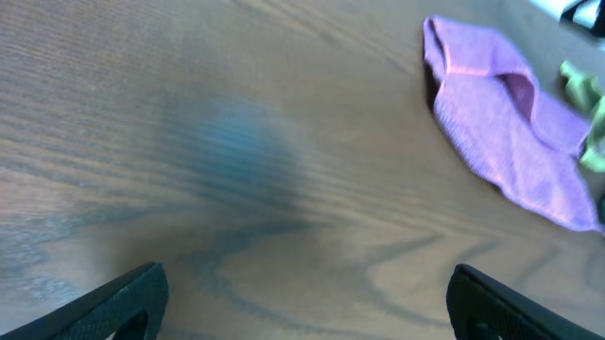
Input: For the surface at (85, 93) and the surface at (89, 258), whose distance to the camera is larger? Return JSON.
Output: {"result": "surface at (85, 93)"}
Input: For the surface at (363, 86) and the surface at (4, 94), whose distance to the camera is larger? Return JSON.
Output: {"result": "surface at (363, 86)"}
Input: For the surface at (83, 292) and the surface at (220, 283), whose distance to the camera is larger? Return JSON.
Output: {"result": "surface at (220, 283)"}
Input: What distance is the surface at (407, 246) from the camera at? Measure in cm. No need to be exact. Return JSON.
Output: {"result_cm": 26}
